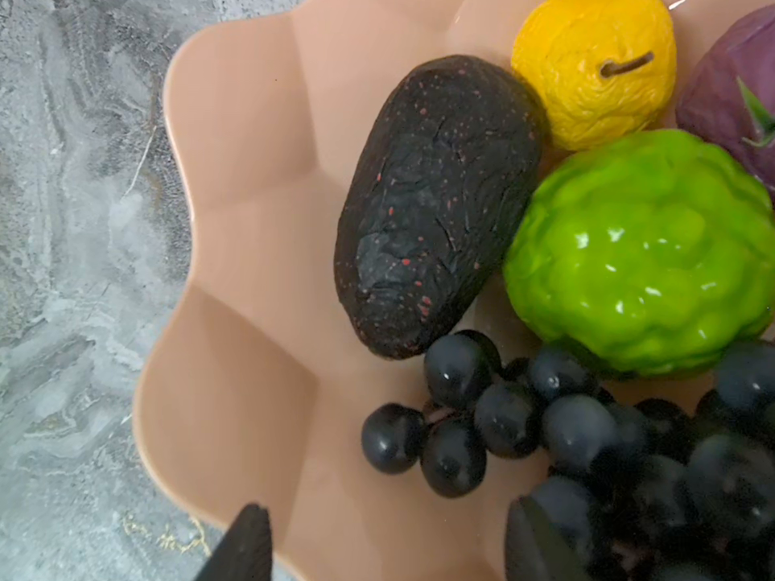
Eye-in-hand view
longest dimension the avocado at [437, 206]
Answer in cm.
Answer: It measures roughly 9 centimetres.
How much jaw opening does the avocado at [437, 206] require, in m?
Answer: I'd put it at 0.05 metres.
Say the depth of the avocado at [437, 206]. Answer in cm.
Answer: Around 15 centimetres.
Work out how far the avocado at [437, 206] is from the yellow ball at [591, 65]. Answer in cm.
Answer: roughly 6 centimetres
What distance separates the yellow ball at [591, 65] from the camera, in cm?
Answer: Approximately 16 centimetres.
